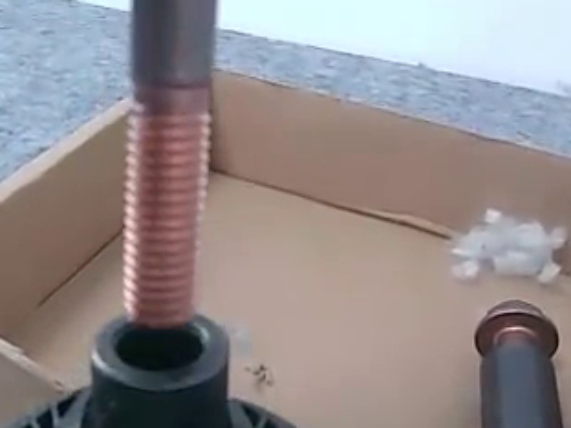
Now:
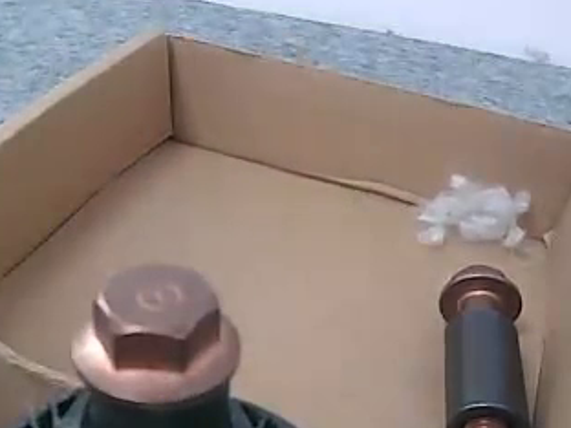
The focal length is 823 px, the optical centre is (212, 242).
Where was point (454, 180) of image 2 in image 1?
[489, 214]
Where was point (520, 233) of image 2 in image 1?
[555, 268]
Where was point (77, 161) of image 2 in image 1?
[116, 189]
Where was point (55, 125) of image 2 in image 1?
[96, 154]
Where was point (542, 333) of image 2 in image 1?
out of view
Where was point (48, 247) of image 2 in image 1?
[85, 274]
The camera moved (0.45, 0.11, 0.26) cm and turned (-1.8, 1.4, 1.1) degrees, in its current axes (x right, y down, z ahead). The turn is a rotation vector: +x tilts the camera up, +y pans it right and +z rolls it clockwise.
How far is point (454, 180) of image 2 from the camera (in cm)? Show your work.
Match in image 1: (489, 214)
Lens distortion: small
Without the rotation = (489, 214) rotated by (1.8, -1.4, -1.1) degrees = (466, 183)
Disparity in x = 466 − 454 = 12 px
Pixels from centre = 466 − 212 = 254 px
Depth = (focal length × move right − pixels from centre × move ahead) ÷ disparity = (823 × 0.45 − 254 × 0.26) ÷ 12 = (370.35 − 66.04) ÷ 12 = 304.31 ÷ 12 = 25.4 cm
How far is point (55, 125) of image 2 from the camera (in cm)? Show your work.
Match in image 1: (96, 154)
Lens distortion: small
Without the rotation = (96, 154) rotated by (1.8, -1.4, -1.1) degrees = (73, 130)
Disparity in x = 73 − 55 = 18 px
Pixels from centre = 73 − 212 = -139 px
Depth = (focal length × move right − pixels from centre × move ahead) ÷ disparity = (823 × 0.45 − (-139) × 0.26) ÷ 18 = (370.35 − (-36.14)) ÷ 18 = 406.49 ÷ 18 = 22.6 cm
